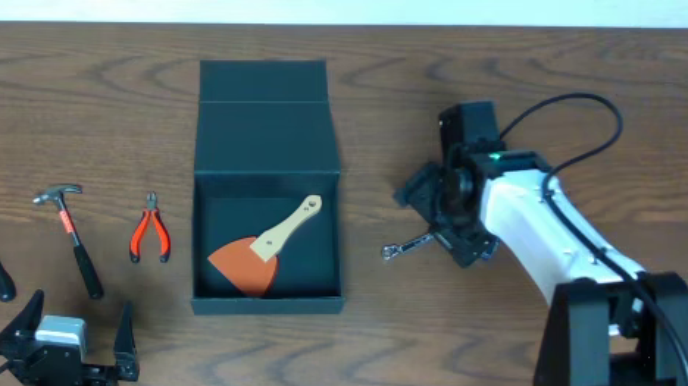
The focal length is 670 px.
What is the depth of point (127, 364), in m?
0.712
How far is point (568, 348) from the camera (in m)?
0.479
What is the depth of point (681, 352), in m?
0.481
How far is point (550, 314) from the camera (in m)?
0.501
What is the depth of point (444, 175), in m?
0.841
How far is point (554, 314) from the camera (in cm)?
49.4
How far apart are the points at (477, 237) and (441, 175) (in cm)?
8.9
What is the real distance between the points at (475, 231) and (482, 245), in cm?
3.0
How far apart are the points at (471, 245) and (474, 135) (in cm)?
16.4
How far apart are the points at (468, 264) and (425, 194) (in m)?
0.105
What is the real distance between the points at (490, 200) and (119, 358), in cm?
40.4
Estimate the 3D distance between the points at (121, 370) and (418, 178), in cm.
44.0
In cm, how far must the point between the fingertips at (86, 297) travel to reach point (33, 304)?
5.7
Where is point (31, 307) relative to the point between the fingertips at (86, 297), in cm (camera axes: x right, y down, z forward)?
-5.0, 1.0, -3.1
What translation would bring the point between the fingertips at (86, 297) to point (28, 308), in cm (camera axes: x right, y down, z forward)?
-5.3, 1.1, -3.3
